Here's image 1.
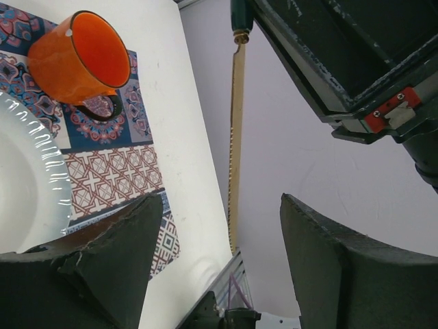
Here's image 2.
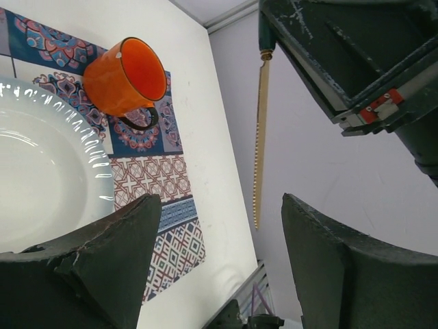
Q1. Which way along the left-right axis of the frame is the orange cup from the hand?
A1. left

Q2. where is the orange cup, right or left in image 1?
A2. left

